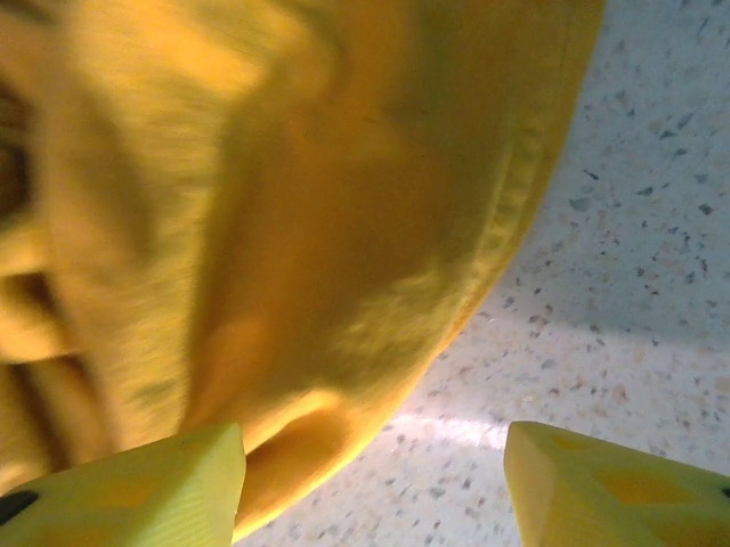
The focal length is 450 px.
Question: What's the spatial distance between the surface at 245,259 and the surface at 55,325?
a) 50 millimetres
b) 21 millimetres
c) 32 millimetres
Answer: a

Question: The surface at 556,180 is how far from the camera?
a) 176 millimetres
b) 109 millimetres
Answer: b

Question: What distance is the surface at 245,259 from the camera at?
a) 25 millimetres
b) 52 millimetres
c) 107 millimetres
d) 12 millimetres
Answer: c

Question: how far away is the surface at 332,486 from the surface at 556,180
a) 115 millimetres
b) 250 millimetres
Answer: a

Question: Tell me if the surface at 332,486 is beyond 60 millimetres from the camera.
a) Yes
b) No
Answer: a

